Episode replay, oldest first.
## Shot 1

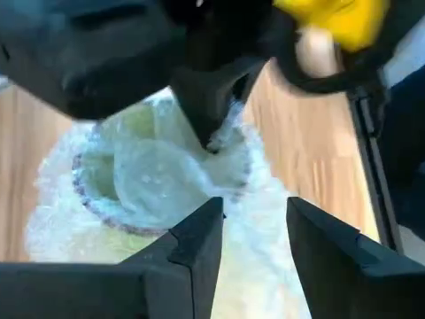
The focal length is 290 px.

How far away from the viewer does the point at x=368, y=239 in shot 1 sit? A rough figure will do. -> 0.07 m
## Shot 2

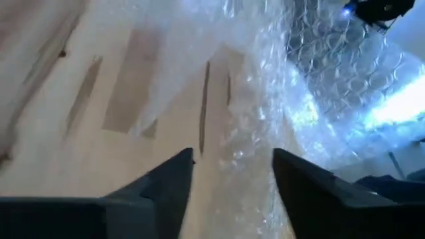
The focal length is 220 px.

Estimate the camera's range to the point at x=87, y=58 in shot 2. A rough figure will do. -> 0.21 m
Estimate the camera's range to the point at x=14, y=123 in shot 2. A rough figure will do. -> 0.15 m
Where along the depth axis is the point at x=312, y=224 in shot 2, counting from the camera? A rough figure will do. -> 0.07 m
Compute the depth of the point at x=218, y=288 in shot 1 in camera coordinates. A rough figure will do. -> 0.08 m
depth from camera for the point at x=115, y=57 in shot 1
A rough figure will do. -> 0.08 m
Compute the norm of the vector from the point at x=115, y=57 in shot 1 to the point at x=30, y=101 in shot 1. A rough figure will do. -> 0.24 m
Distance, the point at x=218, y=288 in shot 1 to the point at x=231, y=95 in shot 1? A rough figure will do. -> 0.12 m
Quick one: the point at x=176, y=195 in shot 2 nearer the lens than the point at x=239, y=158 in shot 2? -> Yes
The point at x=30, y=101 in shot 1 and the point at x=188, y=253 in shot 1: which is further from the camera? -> The point at x=30, y=101 in shot 1
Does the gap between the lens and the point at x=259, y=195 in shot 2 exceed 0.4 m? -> No
